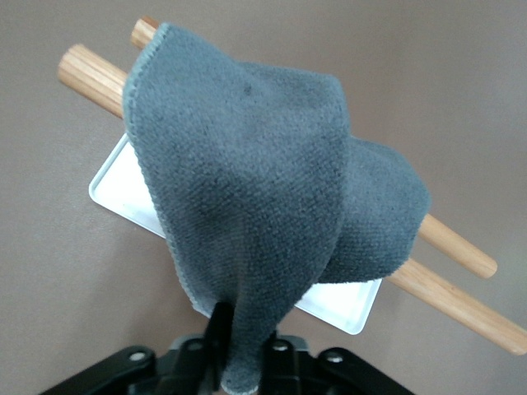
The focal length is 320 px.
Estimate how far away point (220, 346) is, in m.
0.126
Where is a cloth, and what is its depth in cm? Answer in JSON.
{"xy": [248, 189], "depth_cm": 9.4}
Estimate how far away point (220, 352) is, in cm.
12.6
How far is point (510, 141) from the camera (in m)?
0.366
